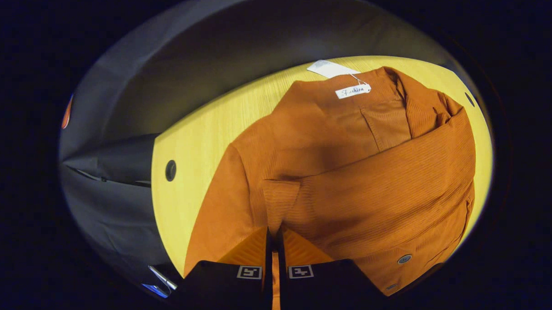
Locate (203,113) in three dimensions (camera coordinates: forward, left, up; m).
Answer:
(0.288, 0.161, 0.107)

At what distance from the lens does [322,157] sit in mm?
163

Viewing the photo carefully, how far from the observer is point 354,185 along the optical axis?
14.1 centimetres

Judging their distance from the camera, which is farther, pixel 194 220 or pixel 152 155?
pixel 152 155

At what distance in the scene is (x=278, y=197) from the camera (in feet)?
0.521

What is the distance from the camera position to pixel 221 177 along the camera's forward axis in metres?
0.212

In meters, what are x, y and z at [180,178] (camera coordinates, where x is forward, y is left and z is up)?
(0.266, 0.207, -0.055)

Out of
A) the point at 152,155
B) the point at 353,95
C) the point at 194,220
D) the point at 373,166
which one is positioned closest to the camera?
the point at 373,166

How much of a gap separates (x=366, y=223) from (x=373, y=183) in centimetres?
5.1

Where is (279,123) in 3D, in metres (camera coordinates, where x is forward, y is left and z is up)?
(0.189, -0.005, 0.047)

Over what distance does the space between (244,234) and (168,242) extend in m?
0.298

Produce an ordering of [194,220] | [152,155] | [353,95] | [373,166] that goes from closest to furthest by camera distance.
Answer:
1. [373,166]
2. [353,95]
3. [194,220]
4. [152,155]

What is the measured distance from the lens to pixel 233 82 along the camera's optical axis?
237 mm

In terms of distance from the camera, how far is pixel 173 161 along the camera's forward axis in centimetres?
29.2

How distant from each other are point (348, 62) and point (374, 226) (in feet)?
0.974

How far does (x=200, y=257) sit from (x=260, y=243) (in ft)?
0.732

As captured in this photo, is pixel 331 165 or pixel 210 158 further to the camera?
pixel 210 158

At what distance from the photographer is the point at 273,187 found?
0.539 ft

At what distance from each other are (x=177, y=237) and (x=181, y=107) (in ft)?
1.132

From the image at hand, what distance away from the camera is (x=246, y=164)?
0.199 meters

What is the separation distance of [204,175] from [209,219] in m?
0.090

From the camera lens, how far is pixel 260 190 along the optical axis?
0.183 metres

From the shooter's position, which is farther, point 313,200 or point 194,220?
point 194,220
